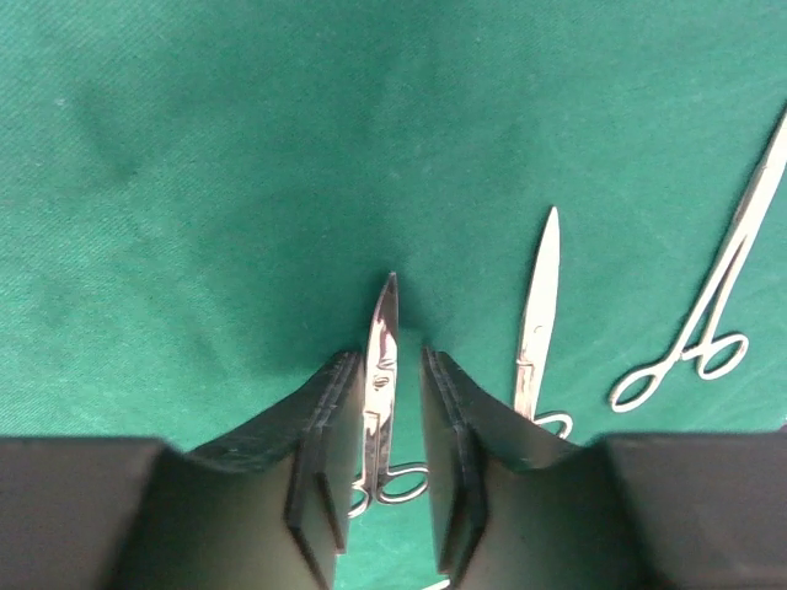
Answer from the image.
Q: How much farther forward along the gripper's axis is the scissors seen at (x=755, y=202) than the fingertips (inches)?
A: 1.6 in
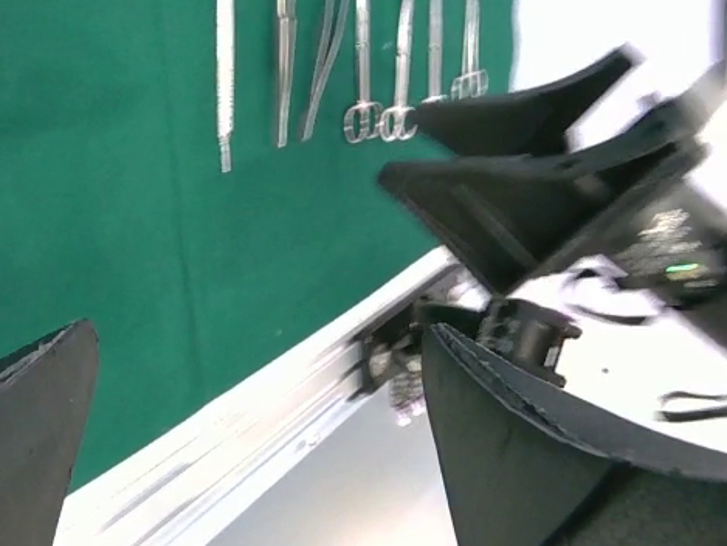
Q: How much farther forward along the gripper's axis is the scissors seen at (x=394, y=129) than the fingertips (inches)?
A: 13.6 in
